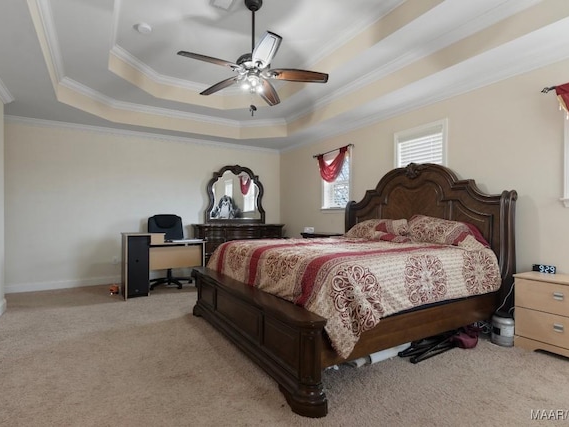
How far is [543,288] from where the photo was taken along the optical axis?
2.61 meters

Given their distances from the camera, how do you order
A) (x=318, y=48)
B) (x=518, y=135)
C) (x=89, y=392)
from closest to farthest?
(x=89, y=392)
(x=518, y=135)
(x=318, y=48)

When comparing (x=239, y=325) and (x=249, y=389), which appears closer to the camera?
(x=249, y=389)

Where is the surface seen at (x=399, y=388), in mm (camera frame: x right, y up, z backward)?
(732, -1117, -2063)

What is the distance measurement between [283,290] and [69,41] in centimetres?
322

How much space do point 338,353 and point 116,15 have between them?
348 centimetres

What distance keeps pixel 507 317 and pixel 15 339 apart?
4395 millimetres

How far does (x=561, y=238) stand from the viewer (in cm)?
287

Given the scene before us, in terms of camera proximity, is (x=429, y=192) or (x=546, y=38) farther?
(x=429, y=192)

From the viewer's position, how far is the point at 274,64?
412cm

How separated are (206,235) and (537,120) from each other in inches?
184

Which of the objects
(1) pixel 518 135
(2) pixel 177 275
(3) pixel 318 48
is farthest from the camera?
(2) pixel 177 275

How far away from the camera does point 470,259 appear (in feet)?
9.36

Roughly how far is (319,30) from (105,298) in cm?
430

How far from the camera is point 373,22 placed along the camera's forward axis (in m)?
3.23

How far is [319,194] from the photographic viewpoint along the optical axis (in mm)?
5725

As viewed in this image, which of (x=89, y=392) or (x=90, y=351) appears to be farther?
(x=90, y=351)

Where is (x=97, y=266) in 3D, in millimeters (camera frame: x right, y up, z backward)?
(-3058, -865, -5124)

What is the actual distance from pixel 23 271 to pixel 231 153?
3.86 m

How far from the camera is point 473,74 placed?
133 inches

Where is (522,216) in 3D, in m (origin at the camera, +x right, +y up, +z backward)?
(2.28, -0.03, -3.13)

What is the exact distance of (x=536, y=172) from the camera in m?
3.03

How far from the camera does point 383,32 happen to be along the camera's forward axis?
313 centimetres
